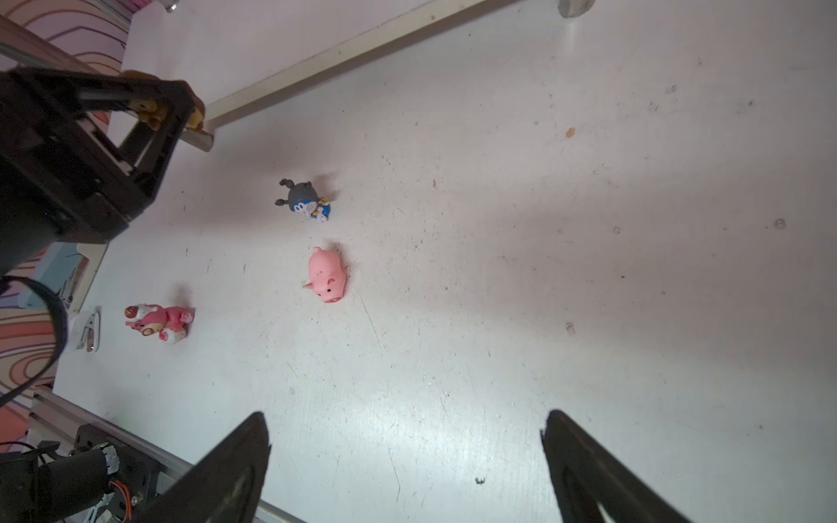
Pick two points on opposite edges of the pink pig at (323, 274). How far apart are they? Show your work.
Real span ≈ 3.5 cm
Edges: (309, 272), (346, 279)
Span in pixels = √((346 - 309)² + (279 - 272)²) = 38 px
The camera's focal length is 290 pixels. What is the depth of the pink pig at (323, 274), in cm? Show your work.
Depth = focal length · real span / span in pixels = 290 · 3.5 / 38 = 26.7 cm
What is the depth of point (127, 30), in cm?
64.9
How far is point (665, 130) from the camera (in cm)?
20.3
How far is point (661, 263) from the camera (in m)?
0.19
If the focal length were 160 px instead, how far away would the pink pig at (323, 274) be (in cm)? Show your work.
Depth = focal length · real span / span in pixels = 160 · 3.5 / 38 = 14.7 cm
